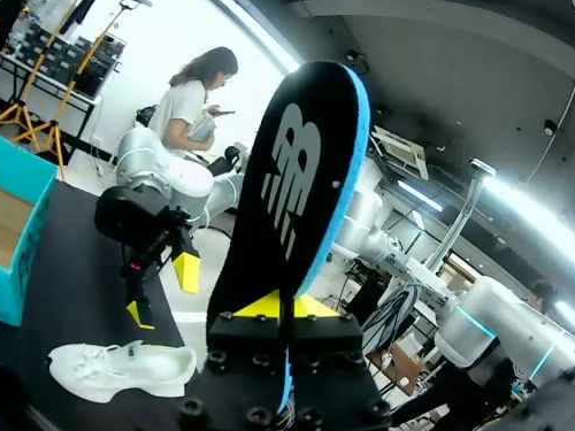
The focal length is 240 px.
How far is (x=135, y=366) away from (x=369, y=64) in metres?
4.514

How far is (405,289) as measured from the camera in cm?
76.7

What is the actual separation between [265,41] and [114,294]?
10.729 ft

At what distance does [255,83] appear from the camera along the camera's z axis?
10.595 feet

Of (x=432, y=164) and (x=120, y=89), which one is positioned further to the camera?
(x=432, y=164)

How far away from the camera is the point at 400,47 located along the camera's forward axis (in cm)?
250.9

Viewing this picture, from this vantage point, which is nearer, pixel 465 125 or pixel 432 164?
pixel 465 125

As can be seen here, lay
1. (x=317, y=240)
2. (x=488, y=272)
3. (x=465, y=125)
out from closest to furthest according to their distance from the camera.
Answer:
(x=317, y=240)
(x=465, y=125)
(x=488, y=272)

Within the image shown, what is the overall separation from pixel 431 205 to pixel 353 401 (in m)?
6.121

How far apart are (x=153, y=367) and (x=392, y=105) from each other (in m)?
5.036

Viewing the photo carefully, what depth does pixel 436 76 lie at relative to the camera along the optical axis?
8.277ft

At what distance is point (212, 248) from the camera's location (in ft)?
9.058

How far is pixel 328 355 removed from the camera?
0.233 feet

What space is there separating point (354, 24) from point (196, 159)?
2.972m

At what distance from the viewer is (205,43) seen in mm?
2459

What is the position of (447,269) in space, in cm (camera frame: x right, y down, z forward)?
(409.1, 142.3, 511.0)

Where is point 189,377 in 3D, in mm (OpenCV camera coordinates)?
(-186, 314, 361)

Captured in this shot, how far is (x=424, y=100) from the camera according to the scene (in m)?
3.229

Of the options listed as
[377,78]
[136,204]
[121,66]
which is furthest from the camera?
[377,78]

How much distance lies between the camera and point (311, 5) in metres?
2.129

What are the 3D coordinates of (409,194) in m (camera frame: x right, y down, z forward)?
(3.115, -0.501, 5.603)

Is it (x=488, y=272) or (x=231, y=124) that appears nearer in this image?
(x=231, y=124)

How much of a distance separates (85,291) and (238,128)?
135.80 inches
